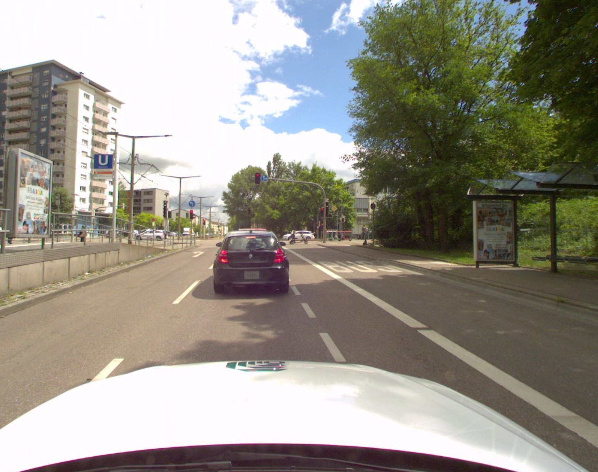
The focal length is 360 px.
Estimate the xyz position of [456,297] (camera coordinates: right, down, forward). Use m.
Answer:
(3.15, 1.23, 8.02)

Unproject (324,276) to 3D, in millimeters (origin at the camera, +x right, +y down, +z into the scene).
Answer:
(657, 1173, 10882)

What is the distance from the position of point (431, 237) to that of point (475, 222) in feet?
34.8

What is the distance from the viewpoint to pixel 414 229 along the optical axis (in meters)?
28.4

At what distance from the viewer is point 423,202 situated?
2057 centimetres

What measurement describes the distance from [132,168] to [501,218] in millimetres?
27728

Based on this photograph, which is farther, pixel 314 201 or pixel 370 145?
pixel 314 201

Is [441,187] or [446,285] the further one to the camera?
[441,187]

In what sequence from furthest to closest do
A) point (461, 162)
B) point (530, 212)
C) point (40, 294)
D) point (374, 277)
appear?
point (530, 212) → point (461, 162) → point (374, 277) → point (40, 294)

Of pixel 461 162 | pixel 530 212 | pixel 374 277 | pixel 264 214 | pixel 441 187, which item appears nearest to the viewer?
pixel 374 277

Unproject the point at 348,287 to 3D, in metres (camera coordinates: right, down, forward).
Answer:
(1.12, 1.22, 9.08)

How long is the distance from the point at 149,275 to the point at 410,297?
7.47 meters

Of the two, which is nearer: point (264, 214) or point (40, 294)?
point (40, 294)

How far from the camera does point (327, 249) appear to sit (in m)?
24.5

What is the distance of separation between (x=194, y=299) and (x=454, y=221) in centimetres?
2333

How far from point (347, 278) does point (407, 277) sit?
176cm

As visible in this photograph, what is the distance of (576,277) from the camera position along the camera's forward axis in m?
10.4

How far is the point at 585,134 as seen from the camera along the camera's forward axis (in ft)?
40.5

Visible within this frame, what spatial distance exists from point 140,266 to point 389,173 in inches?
469

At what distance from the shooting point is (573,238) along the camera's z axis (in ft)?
55.3

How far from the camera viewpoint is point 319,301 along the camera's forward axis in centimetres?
732

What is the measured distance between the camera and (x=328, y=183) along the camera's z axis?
60490 mm

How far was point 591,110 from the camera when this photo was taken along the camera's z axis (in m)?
11.4
